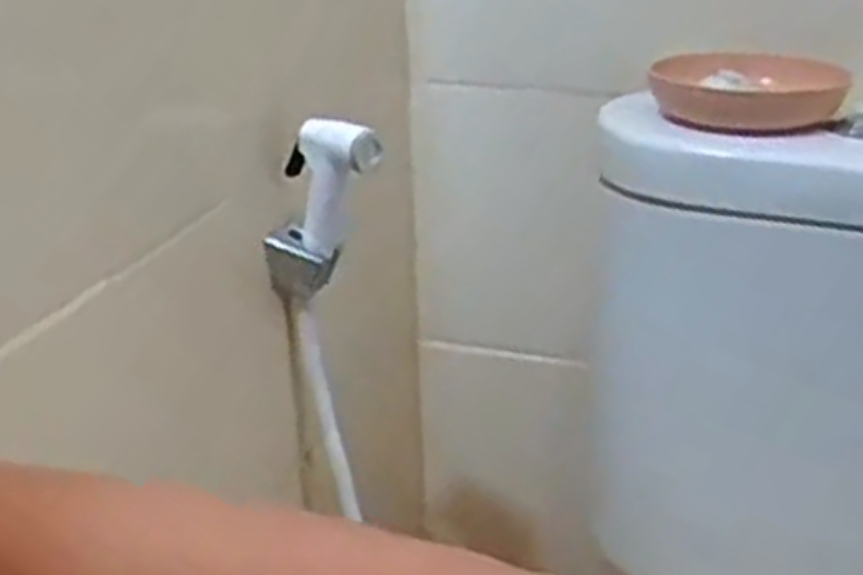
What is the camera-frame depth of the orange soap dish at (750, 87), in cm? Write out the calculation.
Edges: (649, 87), (851, 87)
Real size across the line of sight ≈ 14.1 cm
Size in pixels = 851 − 649 = 202 px
Focal length ≈ 1240 px
Depth = focal length × real size / size in pixels = 1240 × 14.1 / 202 = 86.6 cm
